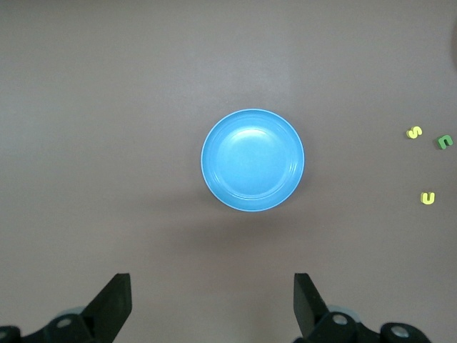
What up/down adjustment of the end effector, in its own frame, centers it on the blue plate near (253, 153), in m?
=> up by 0.071
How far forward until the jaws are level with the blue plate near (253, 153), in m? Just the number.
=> 0.387
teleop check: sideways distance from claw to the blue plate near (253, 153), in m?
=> right by 0.053
